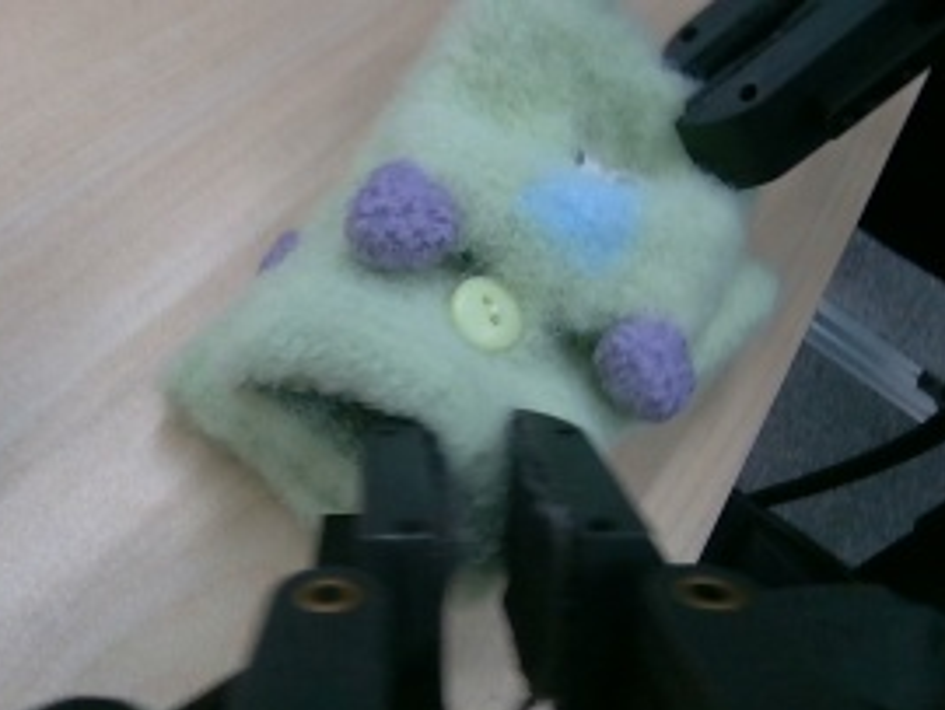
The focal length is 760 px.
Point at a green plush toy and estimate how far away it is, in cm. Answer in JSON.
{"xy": [519, 271], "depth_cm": 11.5}
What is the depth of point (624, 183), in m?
0.122
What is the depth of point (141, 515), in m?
0.125
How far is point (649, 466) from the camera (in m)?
0.156
